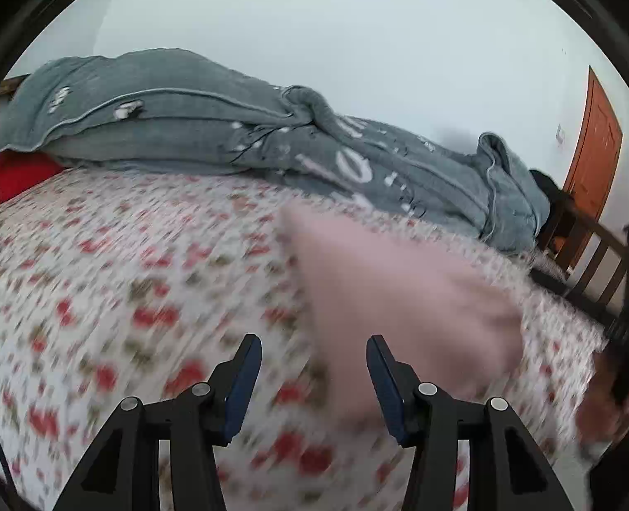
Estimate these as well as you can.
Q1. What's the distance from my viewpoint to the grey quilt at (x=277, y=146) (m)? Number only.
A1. 0.484

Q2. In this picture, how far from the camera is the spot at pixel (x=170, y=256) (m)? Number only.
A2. 0.247

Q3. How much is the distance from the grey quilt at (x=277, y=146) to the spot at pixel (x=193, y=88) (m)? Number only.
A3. 0.224

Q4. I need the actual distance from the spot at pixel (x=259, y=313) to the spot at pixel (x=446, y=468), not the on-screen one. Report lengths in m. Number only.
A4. 0.193

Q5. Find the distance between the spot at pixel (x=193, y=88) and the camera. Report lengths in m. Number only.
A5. 0.393

